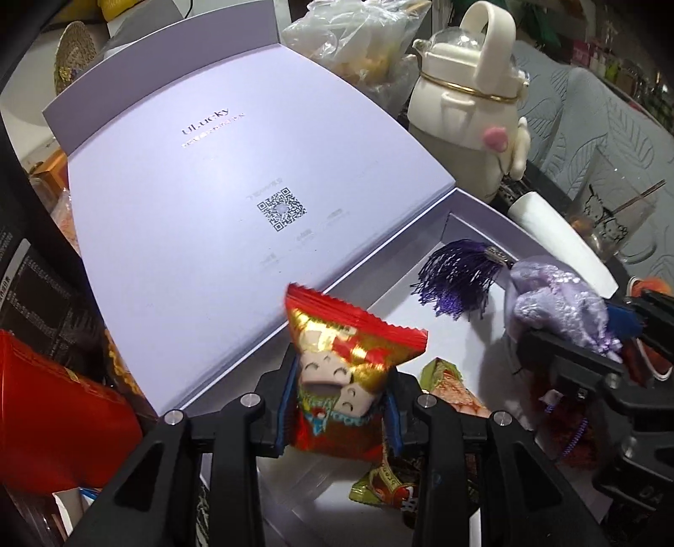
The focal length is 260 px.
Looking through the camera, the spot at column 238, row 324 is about 4.3 inches away.
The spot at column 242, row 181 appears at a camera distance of 4.9 inches.
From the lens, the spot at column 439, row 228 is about 6.9 inches away.
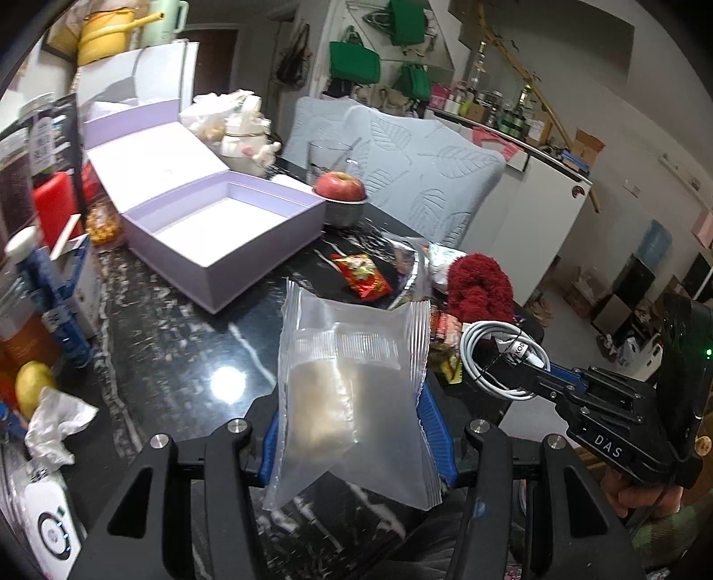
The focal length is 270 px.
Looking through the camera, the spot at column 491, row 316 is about 10.4 inches away.
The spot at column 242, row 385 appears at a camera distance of 8.3 inches.
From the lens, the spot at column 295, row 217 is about 12.9 inches away.
